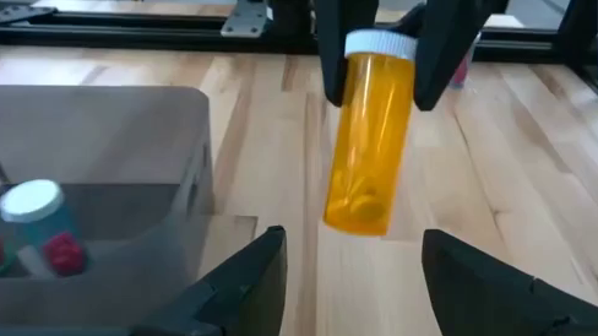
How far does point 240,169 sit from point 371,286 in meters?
0.15

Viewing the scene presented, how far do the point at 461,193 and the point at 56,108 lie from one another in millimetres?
303

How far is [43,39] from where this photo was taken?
51.1 cm

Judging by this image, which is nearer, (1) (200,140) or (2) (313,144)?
(1) (200,140)

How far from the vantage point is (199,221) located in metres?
0.25

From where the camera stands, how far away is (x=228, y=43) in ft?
1.64

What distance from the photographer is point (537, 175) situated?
0.33 m

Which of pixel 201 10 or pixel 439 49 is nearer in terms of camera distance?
pixel 439 49

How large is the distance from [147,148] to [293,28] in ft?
0.90

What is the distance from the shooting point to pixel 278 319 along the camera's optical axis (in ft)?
0.31

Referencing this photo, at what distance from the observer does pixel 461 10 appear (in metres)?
0.11

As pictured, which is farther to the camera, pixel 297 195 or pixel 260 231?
pixel 297 195

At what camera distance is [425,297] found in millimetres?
239

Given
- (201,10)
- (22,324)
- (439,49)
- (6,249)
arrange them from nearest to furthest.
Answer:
(439,49)
(22,324)
(6,249)
(201,10)

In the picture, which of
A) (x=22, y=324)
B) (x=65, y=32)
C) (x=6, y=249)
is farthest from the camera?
(x=65, y=32)

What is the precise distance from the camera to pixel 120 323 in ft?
0.70

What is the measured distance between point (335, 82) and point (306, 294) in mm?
155

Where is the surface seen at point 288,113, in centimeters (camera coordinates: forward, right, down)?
(39.8, -1.0, -5.4)

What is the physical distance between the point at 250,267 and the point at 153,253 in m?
0.12

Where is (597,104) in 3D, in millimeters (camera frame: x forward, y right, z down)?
(415, 328, -69)

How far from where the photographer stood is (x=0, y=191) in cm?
30.8

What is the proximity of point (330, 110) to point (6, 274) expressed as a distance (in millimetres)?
289

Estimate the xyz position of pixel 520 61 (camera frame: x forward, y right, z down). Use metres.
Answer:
(0.494, 0.284, -0.136)
